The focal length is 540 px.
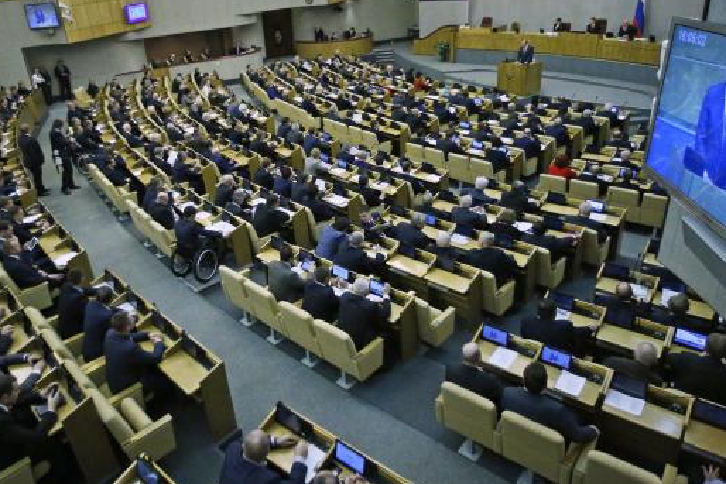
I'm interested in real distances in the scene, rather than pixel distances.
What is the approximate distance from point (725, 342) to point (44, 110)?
19.8 metres

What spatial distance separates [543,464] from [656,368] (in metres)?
1.45

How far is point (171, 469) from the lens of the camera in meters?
4.78

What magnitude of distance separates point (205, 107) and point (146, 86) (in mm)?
4321

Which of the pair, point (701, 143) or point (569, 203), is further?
point (569, 203)

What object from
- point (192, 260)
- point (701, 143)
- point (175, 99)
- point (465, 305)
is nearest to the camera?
point (701, 143)

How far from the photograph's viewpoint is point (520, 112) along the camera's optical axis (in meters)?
12.2

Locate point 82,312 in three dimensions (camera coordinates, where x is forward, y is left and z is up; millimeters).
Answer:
(5731, 3113, -772)

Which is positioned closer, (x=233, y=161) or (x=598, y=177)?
(x=598, y=177)

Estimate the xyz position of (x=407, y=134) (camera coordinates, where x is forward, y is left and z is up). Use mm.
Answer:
(11476, -869, 2292)

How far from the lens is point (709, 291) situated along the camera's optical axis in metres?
4.38

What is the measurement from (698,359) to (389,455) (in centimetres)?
262

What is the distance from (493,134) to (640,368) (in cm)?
658

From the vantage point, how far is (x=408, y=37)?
26582mm

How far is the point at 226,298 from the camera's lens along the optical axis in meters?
7.24

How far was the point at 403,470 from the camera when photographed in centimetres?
478

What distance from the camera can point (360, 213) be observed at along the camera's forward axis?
28.1 ft

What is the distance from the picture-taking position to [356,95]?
14966mm

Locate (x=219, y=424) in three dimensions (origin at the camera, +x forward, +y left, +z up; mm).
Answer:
(4947, 1335, -1648)

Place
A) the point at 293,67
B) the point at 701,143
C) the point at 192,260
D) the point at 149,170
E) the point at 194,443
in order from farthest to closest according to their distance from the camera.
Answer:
the point at 293,67 → the point at 149,170 → the point at 192,260 → the point at 194,443 → the point at 701,143

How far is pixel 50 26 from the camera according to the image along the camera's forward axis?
1748 centimetres

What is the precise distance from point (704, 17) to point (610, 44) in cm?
1396
